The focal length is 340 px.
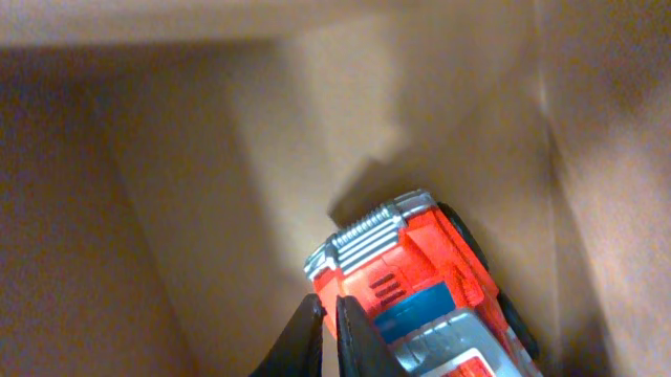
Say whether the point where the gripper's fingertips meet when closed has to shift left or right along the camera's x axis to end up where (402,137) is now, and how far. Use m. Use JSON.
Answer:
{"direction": "right", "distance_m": 0.029}

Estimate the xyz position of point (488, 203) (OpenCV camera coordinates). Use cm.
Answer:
(6.7, 0.7, 14.7)

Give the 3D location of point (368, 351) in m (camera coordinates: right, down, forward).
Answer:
(0.007, 0.030, 0.062)

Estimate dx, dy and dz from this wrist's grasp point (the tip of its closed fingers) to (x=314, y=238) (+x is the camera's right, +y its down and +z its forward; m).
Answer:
(-0.008, -0.012, 0.060)

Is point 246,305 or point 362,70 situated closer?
point 362,70

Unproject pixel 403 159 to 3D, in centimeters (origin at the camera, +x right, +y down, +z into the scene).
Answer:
(3.0, -1.2, 14.4)

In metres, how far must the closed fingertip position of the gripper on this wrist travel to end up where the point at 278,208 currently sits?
0.068

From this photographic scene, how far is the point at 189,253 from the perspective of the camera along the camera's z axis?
0.160 m

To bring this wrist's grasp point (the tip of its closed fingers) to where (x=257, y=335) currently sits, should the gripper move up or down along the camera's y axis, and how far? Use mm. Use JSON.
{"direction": "down", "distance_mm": 39}

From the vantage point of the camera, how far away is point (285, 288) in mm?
162

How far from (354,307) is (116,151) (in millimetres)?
129

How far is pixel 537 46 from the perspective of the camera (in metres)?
0.130

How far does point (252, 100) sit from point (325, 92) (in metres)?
0.031

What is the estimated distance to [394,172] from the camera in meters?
0.146

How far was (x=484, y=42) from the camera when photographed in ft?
0.431

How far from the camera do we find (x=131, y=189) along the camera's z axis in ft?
0.501

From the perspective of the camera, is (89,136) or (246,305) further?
(246,305)

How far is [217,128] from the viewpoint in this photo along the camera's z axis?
0.145 m

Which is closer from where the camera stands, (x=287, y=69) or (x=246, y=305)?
(x=287, y=69)

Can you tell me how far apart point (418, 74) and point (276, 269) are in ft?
0.349

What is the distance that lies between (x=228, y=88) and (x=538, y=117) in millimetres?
127

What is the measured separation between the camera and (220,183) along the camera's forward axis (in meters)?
0.151

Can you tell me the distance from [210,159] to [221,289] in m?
0.063

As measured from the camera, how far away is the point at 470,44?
0.432 ft
